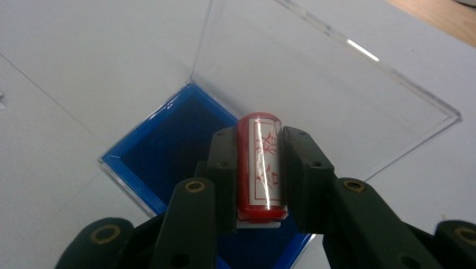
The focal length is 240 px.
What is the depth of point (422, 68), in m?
0.234
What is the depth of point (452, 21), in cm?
29.7
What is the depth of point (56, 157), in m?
0.169
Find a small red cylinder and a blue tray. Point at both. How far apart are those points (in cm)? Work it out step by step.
Small red cylinder: at (262, 209), depth ≈ 9.0 cm
Blue tray: at (153, 159), depth ≈ 16.0 cm
Offset across the image ≈ 6.5 cm
Depth offset = 16.0 − 9.0 = 7.0 cm
Total distance = √(offset across the image² + depth offset²) = √(6.5² + 7.0²) = 9.6 cm
